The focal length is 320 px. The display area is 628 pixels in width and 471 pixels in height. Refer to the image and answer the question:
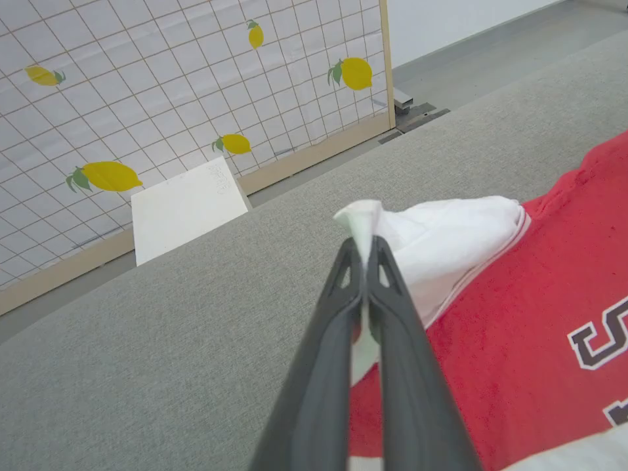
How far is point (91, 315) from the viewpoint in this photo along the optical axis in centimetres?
29.5

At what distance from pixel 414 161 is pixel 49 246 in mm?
825

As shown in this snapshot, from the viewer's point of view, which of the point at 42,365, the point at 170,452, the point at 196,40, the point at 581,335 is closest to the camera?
the point at 581,335

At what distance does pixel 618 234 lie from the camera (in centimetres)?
19.7

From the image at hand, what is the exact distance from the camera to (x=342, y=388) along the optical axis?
0.06 m

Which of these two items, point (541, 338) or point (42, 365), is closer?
point (541, 338)

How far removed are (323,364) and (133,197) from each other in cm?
80.6

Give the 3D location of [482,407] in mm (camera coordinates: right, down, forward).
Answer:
(90, 92, 163)

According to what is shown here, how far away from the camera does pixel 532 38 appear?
1.04 meters

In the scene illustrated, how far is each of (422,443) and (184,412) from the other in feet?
0.67

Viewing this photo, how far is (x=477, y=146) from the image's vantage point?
29.4 cm

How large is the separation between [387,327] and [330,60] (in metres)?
0.77

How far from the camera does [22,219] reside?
0.69 metres

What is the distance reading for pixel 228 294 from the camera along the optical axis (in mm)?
261

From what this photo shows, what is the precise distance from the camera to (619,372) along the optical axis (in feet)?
0.51

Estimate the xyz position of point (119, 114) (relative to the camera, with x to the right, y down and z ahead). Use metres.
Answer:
(-0.368, -0.230, 0.631)

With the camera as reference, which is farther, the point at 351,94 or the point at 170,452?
the point at 351,94
